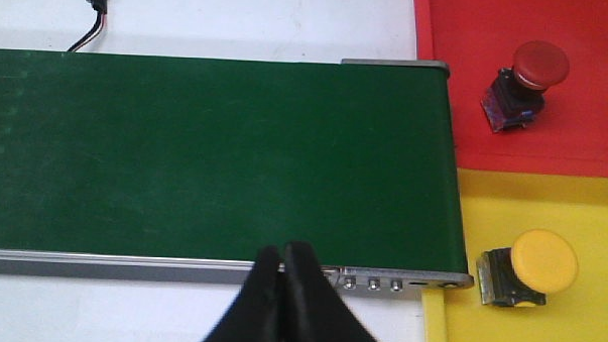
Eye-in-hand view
If I want the jaws centered on the red button at column 541, row 65 vertically in the wrist view, how far up or down do I go? Up by 0.002 metres.
Is the red button at column 541, row 65 still farther away than 0.2 metres along the line the tool tip is pointing? Yes.
How far must the end effector move forward until its tips are level with the yellow button at column 543, row 260? 0.156 metres.
In this wrist-cam shot, is the red button at column 541, row 65 on the left or the right side of the fingers? Right.
How big is the sideways gap from the hand to the yellow button at column 543, row 260, and which way? Right by 0.150 metres.
